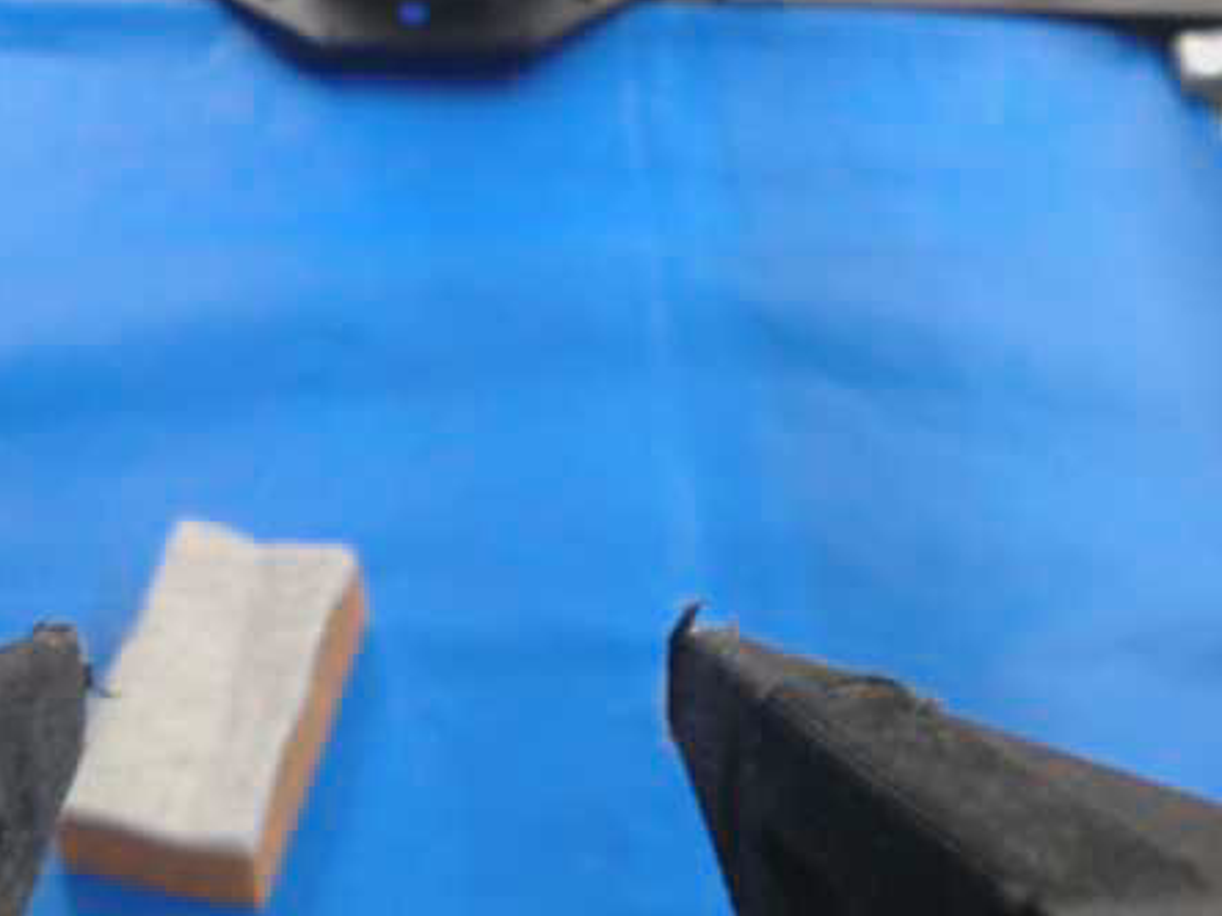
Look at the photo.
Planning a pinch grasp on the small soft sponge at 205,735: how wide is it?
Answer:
62 millimetres
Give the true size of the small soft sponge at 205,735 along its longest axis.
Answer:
104 millimetres
